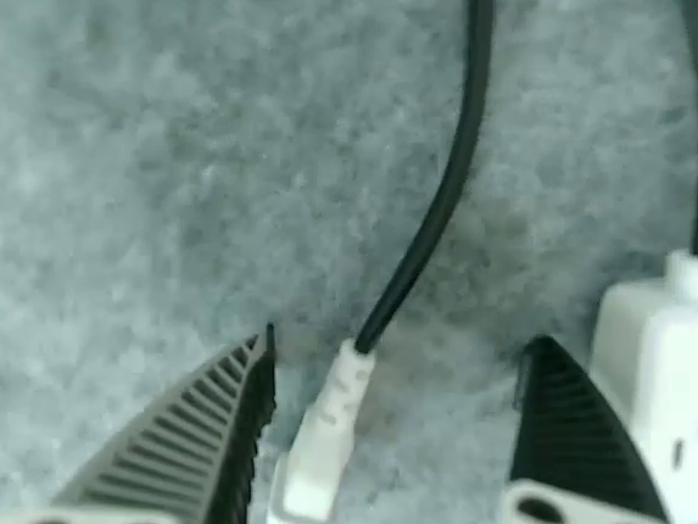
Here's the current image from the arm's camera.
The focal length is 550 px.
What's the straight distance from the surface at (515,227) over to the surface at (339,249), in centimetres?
4.2cm
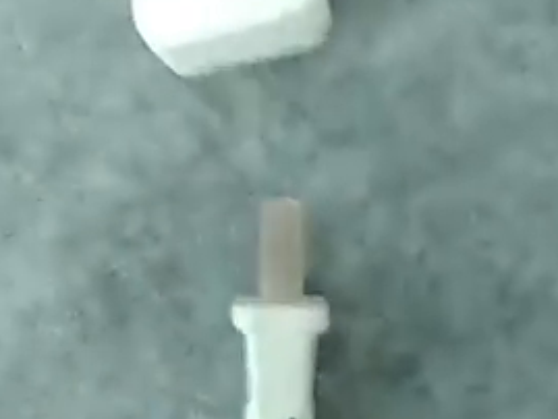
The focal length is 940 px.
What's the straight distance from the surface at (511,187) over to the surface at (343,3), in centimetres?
3.9cm
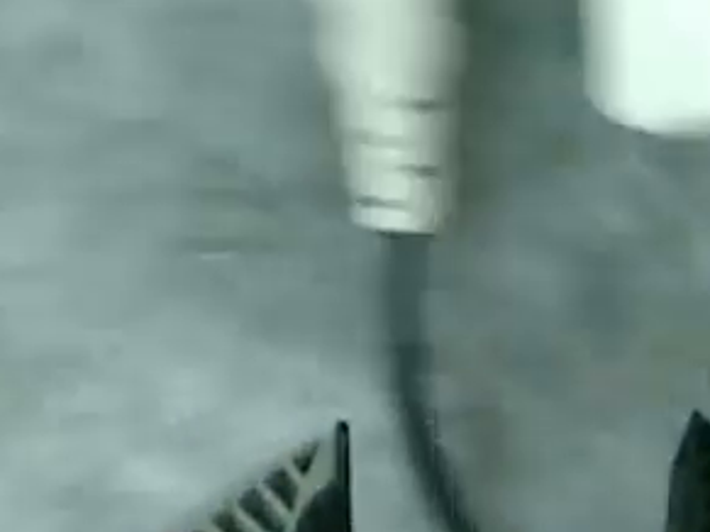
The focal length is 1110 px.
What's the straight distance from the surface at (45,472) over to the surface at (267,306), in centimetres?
4.1cm
